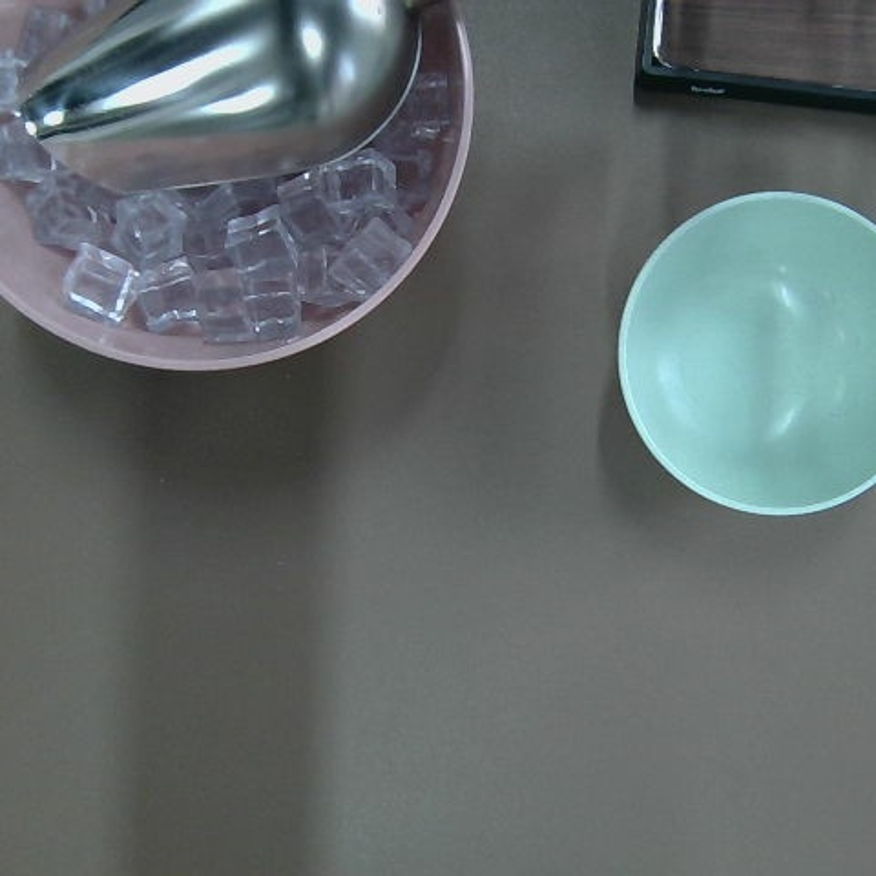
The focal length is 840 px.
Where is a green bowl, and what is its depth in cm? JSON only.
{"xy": [780, 353], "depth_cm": 40.2}
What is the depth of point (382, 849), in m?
0.398
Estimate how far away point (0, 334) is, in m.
0.392
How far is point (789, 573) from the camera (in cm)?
40.9
